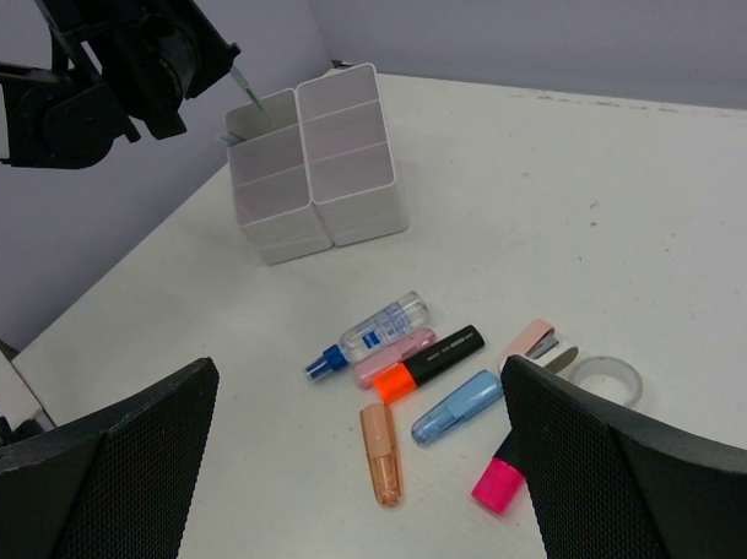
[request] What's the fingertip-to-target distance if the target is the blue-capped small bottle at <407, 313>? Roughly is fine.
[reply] 31 cm.
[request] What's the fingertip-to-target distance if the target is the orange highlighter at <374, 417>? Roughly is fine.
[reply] 27 cm.
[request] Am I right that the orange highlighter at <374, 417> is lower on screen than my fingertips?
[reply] Yes.
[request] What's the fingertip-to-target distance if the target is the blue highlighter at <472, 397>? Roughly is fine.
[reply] 27 cm.
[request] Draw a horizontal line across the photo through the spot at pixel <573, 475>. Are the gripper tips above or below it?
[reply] Above.
